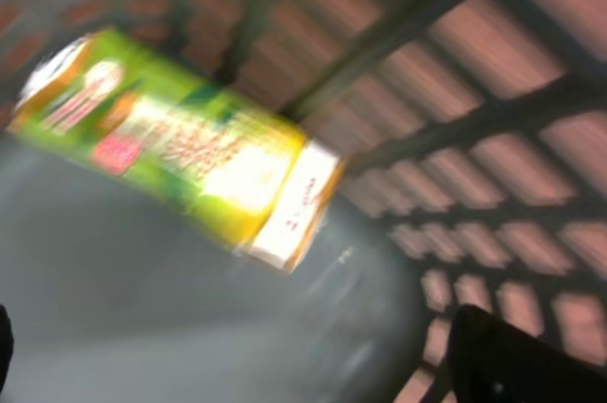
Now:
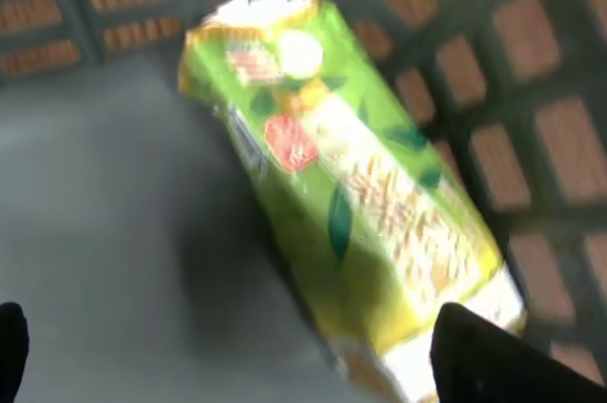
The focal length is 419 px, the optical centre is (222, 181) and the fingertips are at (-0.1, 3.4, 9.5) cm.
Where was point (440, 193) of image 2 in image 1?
[237, 121]
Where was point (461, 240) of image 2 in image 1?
[265, 146]
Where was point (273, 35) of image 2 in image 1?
[76, 80]
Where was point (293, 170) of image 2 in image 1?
[123, 170]
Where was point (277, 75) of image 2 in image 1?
[92, 107]
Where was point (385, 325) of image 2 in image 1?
[241, 230]
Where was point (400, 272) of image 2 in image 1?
[225, 196]
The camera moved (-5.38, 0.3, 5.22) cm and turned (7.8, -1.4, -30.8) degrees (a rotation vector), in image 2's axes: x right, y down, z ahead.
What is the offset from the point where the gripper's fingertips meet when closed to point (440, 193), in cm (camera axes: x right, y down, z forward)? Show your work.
Match in image 1: (237, 121)
Lens distortion: small
With the camera's turn undone = (237, 121) rotated by (-7.8, 1.4, 30.8) degrees = (260, 194)
Shift in x = 260 - 440 = -180 px
Pixels from centre = 260 - 222 = 38 px
Depth = (focal length × move right - pixels from centre × move ahead) / shift = (419 × (-5.38) - 38 × 5.22) / (-180) = (-2254.22 - 198.36) / (-180) = -2452.58 / (-180) = 13.6 cm
Right of the camera = (x - centre x) × depth / focal length = (440 - 222) × 13.6 / 419 = 7.1 cm
Down from the camera = (y - centre y) × depth / focal length = (193 - 181) × 13.6 / 419 = 0.4 cm
Offset = (right, down, depth) - fingertips = (7.1, 0.4, 13.6) - (-0.1, 3.4, 9.5) = (7.2, -3.0, 4.1) cm
If I closed now, would that point be between the fingertips? no
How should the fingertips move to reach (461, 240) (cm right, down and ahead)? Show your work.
Match in image 1: (265, 146)
Lens distortion: small
With the camera's turn undone = (265, 146) rotated by (-7.8, 1.4, 30.8) degrees = (272, 230)
Shift in x = 272 - 461 = -189 px
Pixels from centre = 272 - 222 = 50 px
Depth = (focal length × move right - pixels from centre × move ahead) / shift = (419 × (-5.38) - 50 × 5.22) / (-189) = (-2254.22 - 261) / (-189) = -2515.22 / (-189) = 13.3 cm
Right of the camera = (x - centre x) × depth / focal length = (461 - 222) × 13.3 / 419 = 7.6 cm
Down from the camera = (y - centre y) × depth / focal length = (240 - 181) × 13.3 / 419 = 1.9 cm
Offset = (right, down, depth) - fingertips = (7.6, 1.9, 13.3) - (-0.1, 3.4, 9.5) = (7.7, -1.5, 3.8) cm
If I closed now, would that point be between the fingertips? no
